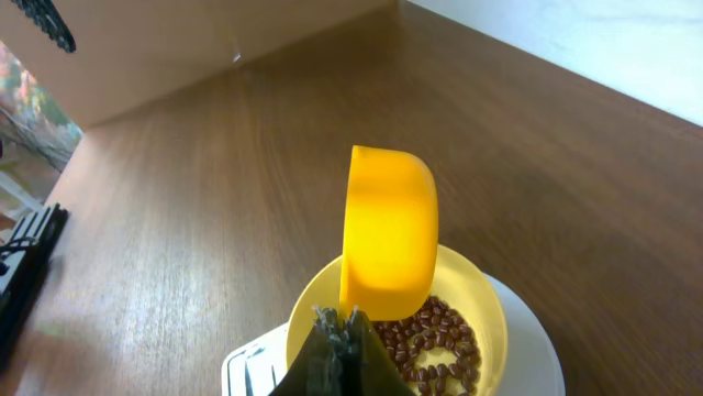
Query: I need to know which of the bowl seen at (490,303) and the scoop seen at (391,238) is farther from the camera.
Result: The bowl.
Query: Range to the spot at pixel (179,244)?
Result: 42.3 cm.
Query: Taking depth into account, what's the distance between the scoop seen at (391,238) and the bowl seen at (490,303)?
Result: 11.5 cm.
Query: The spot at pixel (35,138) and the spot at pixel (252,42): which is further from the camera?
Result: The spot at pixel (35,138).
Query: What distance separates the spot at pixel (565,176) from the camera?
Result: 34.2 cm.
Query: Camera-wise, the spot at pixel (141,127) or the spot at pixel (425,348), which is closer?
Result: The spot at pixel (425,348).
